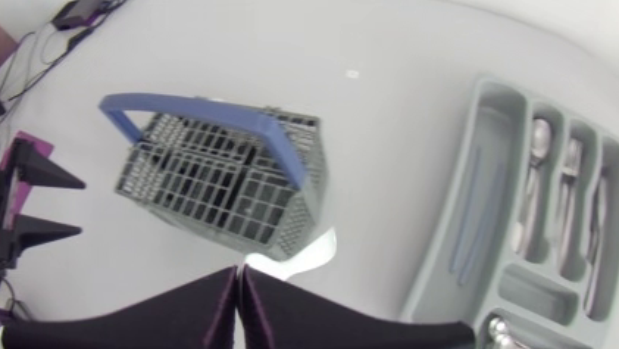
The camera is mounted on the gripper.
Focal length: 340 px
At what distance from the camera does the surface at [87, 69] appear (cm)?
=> About 70.6 cm from the camera.
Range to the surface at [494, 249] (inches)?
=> The depth is 13.6 in.
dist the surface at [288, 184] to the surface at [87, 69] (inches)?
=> ~28.9 in
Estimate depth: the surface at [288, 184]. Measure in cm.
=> Around 31.8 cm.
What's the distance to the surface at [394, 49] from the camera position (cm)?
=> Roughly 54.3 cm.
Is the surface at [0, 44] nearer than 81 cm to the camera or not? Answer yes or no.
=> no
